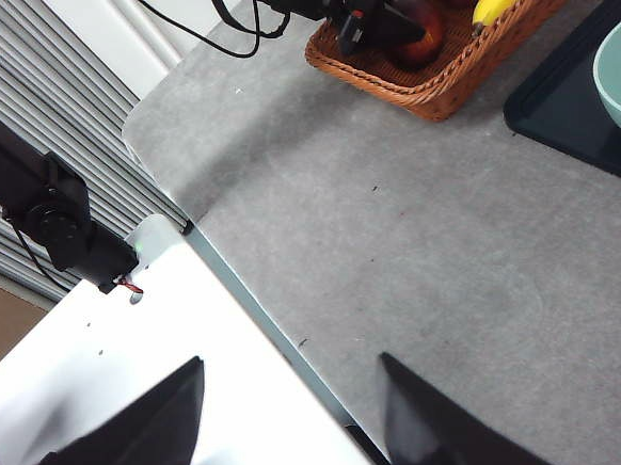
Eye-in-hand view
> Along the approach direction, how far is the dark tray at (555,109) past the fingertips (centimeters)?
30.1
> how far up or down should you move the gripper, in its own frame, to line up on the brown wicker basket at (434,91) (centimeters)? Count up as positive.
5.4
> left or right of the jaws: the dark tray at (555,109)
right
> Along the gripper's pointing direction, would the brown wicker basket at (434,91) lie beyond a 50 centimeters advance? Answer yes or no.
No
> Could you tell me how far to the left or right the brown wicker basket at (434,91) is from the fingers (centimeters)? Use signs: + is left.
-11.6
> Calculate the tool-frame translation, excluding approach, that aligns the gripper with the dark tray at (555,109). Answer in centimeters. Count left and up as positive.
(-21.5, 4.0)
